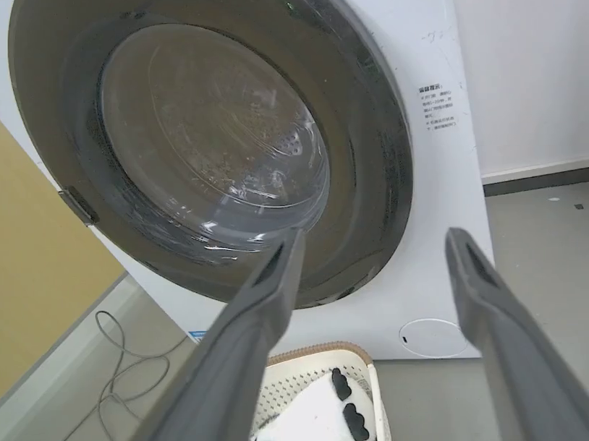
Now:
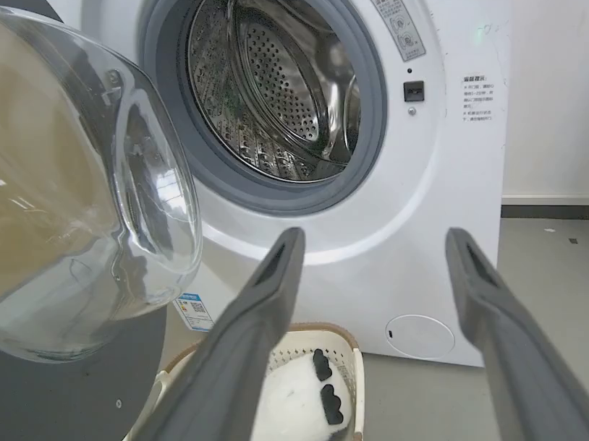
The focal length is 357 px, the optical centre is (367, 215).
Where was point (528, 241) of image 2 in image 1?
[534, 213]
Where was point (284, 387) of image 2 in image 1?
[308, 411]
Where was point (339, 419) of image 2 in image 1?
[365, 436]
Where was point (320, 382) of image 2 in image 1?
[341, 401]
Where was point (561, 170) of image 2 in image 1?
[555, 137]
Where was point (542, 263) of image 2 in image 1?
[550, 236]
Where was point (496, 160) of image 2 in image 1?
[469, 162]
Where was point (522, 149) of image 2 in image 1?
[511, 123]
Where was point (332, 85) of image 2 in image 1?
hidden
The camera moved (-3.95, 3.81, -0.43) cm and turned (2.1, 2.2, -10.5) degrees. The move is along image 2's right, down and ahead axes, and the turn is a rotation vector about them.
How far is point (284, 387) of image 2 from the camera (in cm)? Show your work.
In image 1: (308, 411)
Lens distortion: small
With the camera's turn undone = (308, 411) rotated by (-2.1, -2.2, 10.5) degrees = (255, 414)
Disparity in x = 255 - 284 = -29 px
Pixels from centre = 255 - 367 = -112 px
Depth = (focal length · move right - pixels from centre · move ahead) / disparity = (357 · (-3.95) - (-112) · (-0.43)) / (-29) = (-1410.15 - 48.16) / (-29) = -1458.31 / (-29) = 50.3 cm
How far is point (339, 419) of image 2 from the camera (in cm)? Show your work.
In image 1: (365, 436)
Lens distortion: small
With the camera's turn undone = (365, 436) rotated by (-2.1, -2.2, 10.5) degrees = (309, 450)
Disparity in y = 450 - 419 = 31 px
Pixels from centre = 450 - 215 = 235 px
Depth = (focal length · move down - pixels from centre · move ahead) / disparity = (357 · 3.81 - 235 · (-0.43)) / 31 = (1360.17 - (-101.05)) / 31 = 1461.22 / 31 = 47.1 cm
